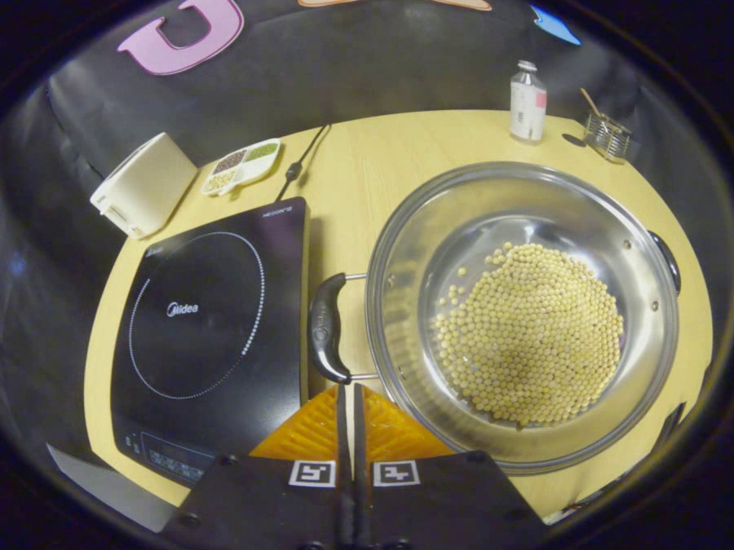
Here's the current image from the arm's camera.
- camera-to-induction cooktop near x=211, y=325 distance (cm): 19.4
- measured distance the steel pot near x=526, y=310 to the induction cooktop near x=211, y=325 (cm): 27.8
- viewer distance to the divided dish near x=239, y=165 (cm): 40.4
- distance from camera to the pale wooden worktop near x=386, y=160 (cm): 36.3
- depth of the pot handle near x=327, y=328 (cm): 16.1
